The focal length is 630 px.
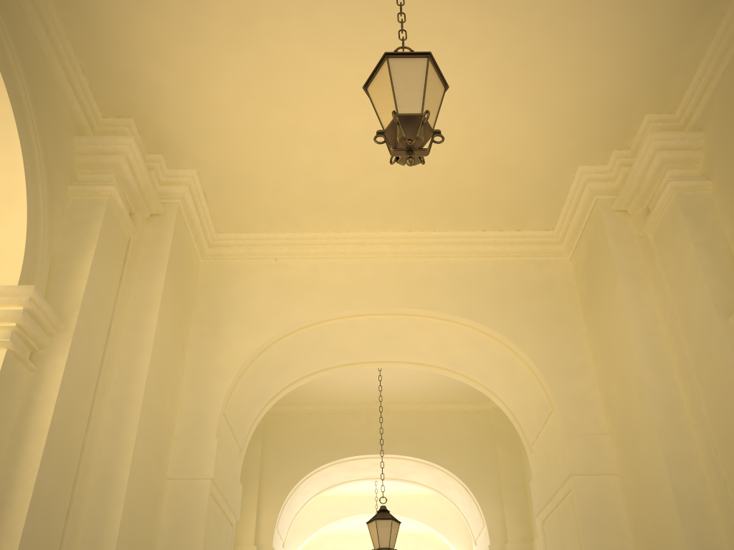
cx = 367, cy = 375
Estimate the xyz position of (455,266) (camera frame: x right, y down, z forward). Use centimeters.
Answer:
(106, -131, 754)

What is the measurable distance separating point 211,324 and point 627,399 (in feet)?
14.7

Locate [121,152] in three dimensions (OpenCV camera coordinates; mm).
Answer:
(-2269, -2062, 5802)

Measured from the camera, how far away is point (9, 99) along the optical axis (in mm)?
4573

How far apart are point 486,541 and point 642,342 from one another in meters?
5.80

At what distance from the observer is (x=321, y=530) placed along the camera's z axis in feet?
52.3

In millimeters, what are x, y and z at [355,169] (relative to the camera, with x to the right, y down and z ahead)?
(-118, -2192, 6684)

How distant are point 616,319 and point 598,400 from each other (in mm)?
929

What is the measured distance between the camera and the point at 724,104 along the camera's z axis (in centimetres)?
547

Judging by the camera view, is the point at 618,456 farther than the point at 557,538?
No

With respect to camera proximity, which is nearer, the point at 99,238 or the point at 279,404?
the point at 99,238

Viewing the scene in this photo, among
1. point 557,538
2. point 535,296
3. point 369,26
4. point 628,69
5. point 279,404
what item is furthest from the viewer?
point 279,404

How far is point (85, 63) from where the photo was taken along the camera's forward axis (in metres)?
5.58

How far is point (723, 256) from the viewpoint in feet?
17.5

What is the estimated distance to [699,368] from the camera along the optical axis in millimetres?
5337

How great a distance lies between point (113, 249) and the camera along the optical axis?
5.79m

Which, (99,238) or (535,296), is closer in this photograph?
(99,238)

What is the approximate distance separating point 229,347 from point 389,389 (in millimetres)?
4578

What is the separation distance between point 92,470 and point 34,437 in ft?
2.48

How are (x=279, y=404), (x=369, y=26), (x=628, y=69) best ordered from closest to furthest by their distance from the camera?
1. (x=369, y=26)
2. (x=628, y=69)
3. (x=279, y=404)

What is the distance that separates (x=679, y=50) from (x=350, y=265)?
12.8 feet

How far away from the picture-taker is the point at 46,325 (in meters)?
4.83

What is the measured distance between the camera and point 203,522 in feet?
19.8
